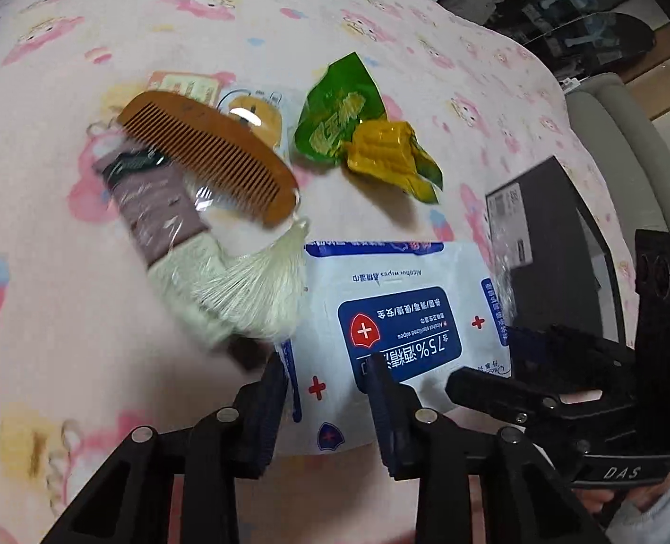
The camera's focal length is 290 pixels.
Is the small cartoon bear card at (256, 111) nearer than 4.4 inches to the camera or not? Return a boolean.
false
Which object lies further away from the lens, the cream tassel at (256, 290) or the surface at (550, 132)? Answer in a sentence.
It would be the surface at (550, 132).
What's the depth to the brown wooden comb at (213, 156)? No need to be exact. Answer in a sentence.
It's roughly 5 inches from the lens.
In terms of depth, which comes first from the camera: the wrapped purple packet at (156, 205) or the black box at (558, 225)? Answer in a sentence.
The nearer one is the wrapped purple packet.
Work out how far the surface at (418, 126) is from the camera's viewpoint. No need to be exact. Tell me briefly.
Around 10 inches.
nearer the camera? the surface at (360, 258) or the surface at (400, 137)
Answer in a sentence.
The closer one is the surface at (360, 258).
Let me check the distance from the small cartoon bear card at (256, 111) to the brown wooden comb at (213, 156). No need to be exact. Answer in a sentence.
It's about 2 inches.
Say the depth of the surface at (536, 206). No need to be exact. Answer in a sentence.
It's roughly 9 inches from the lens.
